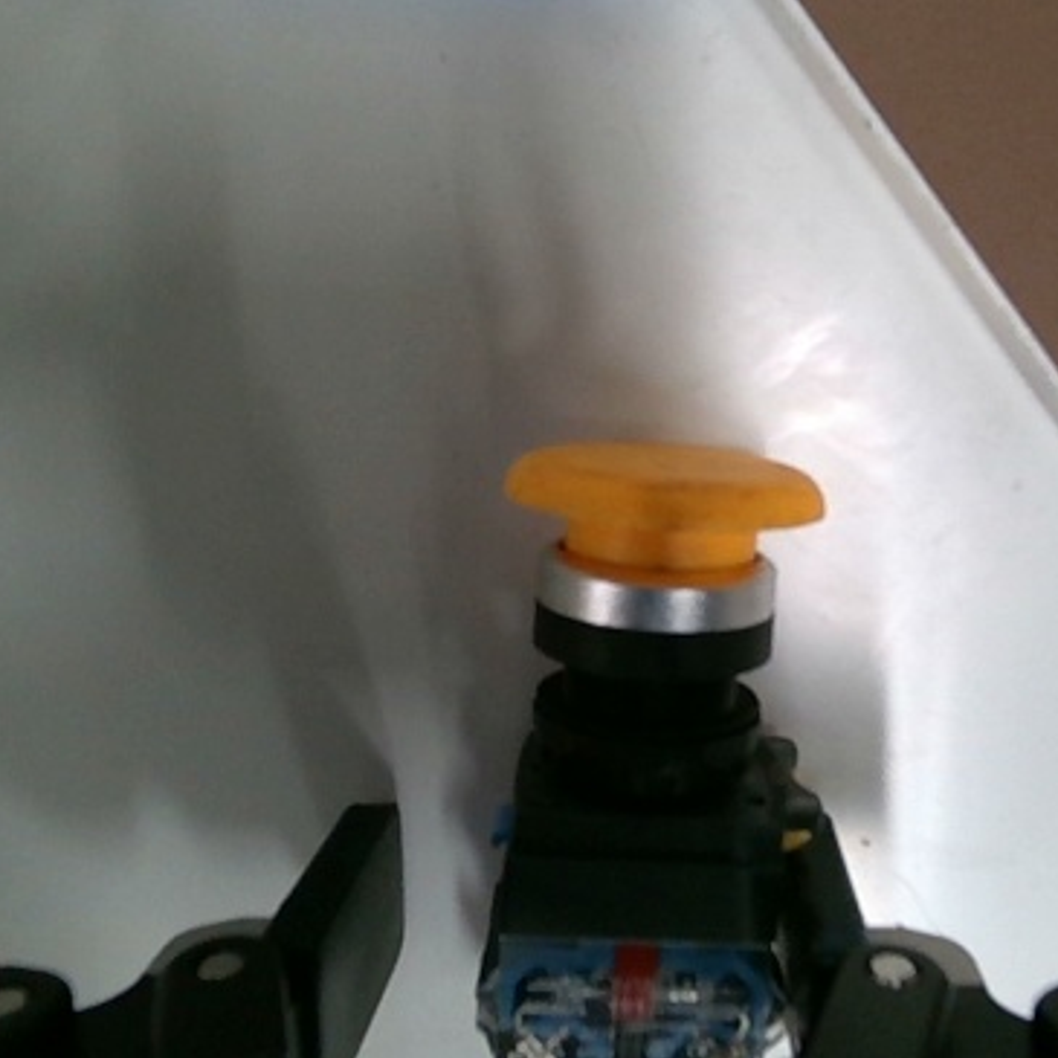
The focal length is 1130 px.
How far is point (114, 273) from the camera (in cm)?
14.8
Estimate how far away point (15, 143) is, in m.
0.14
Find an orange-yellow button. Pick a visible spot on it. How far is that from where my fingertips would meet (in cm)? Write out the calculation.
Where the fingertips would meet: pixel (594, 870), depth ≈ 16.4 cm
Orange-yellow button: pixel (656, 508), depth ≈ 13.3 cm
Forward = object depth - fingertip depth = 13.3 - 16.4 = -3.1 cm
Right of the fingertips ≈ 0.9 cm
Down from the fingertips ≈ -5.4 cm
Total distance = √(forward² + right² + down²) = √((-3.1)² + 0.9² + (-5.4)²) = 6.3 cm
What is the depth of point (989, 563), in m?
0.16
